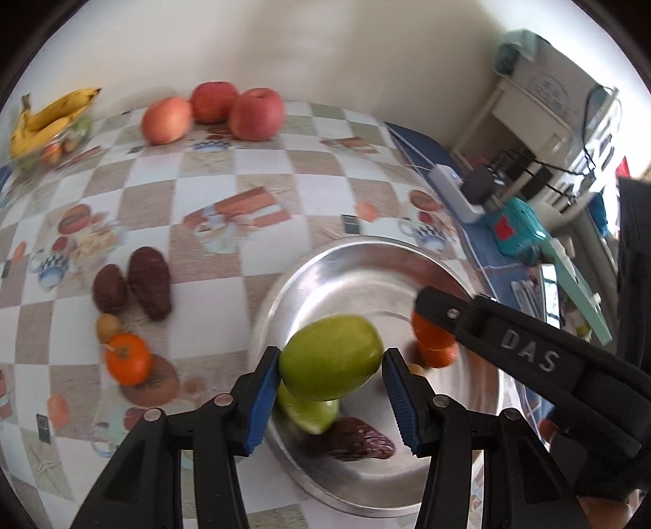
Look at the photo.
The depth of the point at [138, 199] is 189 mm.
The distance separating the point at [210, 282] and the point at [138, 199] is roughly 131 mm.
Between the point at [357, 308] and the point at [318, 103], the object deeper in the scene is the point at [318, 103].
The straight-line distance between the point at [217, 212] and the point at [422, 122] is 531 mm.
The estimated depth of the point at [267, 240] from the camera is 217 mm.
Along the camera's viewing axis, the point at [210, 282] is 185 mm out.
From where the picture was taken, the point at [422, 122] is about 475 mm away.
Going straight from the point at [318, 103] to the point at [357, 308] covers 421 mm.
